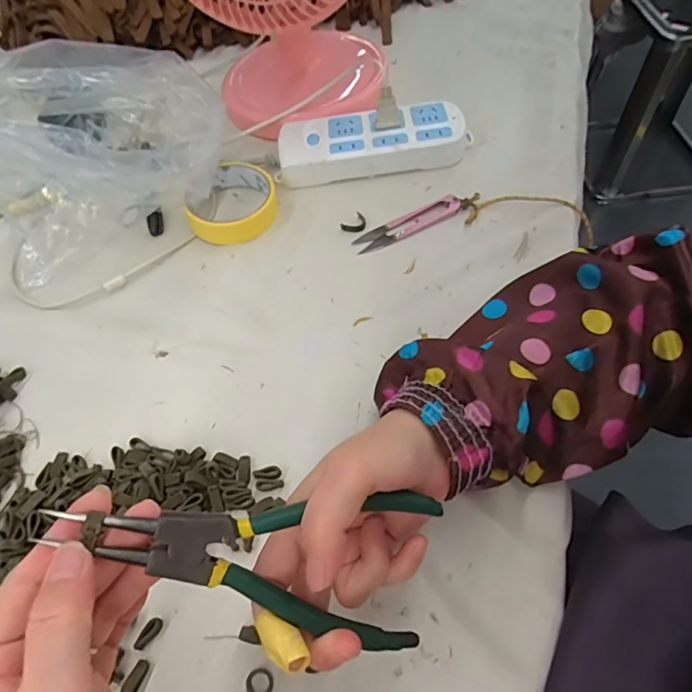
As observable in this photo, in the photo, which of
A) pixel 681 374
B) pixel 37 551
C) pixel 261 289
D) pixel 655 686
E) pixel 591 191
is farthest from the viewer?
pixel 591 191

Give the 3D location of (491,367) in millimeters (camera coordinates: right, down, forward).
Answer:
(80, 12, 274)

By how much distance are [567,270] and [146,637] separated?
0.346m

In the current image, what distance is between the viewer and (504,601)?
281 mm

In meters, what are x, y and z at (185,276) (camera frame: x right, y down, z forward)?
(-0.145, -0.063, 0.449)

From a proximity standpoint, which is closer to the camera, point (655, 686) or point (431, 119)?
point (655, 686)

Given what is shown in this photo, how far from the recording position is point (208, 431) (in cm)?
36.1

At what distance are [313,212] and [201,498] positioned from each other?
0.909ft

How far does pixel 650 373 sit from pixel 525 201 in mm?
204

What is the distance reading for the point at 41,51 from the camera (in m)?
0.377

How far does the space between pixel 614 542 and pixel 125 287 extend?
0.419 metres

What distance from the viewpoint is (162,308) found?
0.425m

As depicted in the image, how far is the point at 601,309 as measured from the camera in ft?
1.007

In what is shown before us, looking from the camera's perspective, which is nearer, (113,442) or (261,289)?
(113,442)

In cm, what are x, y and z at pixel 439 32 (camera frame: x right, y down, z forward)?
(11.7, -39.2, 62.1)

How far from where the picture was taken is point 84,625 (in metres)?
0.176

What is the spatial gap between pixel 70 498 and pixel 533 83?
0.574 m

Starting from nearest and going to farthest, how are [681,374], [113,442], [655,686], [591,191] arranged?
[655,686], [681,374], [113,442], [591,191]

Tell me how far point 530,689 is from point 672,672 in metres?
0.066

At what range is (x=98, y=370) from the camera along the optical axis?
1.308ft

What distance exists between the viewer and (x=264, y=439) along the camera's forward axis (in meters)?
0.354

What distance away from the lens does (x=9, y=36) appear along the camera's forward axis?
0.693m

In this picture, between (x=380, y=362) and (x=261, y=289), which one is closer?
(x=380, y=362)
